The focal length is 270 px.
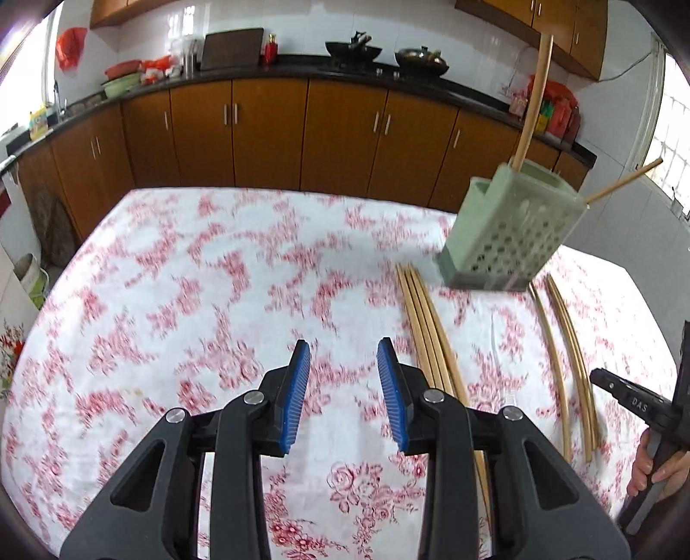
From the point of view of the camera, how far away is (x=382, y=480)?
135mm

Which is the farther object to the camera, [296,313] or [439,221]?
[439,221]

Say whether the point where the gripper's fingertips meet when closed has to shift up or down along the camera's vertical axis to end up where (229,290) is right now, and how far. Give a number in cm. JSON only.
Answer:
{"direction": "up", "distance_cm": 2.6}

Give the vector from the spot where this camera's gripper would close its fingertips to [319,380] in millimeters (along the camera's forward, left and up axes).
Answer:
(50, 17, -37)

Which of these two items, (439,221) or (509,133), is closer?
(439,221)

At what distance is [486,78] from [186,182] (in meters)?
2.124

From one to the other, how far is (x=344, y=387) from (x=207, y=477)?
118 mm

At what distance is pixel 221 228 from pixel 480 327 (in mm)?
296

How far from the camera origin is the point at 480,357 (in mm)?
210

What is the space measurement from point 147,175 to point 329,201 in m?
1.594

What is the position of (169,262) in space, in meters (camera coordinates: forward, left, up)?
(0.232, 0.180, 0.018)

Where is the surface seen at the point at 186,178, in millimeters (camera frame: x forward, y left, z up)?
(1290, 930, 596)

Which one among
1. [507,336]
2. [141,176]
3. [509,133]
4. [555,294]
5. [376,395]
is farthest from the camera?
[141,176]

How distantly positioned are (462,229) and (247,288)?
213mm

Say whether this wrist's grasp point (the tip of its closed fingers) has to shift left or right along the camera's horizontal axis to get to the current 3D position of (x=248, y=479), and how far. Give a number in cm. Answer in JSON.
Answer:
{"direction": "left", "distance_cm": 2.2}

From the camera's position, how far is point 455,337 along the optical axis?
0.223 meters

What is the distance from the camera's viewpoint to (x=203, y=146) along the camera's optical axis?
3.803 feet

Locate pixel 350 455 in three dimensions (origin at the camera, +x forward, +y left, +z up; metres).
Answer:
(0.146, -0.004, -0.114)

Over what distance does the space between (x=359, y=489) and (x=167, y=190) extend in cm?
43.1

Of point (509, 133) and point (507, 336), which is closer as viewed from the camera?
point (507, 336)

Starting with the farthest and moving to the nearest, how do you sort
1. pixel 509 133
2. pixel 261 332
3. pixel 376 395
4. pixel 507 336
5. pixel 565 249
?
pixel 509 133 > pixel 565 249 > pixel 507 336 > pixel 261 332 > pixel 376 395

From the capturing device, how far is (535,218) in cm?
19.6

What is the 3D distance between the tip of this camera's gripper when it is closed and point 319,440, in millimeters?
74

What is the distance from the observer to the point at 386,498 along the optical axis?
12.6cm

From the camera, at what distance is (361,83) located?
984 mm

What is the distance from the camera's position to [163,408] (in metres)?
0.140

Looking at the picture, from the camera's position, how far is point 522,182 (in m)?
0.167
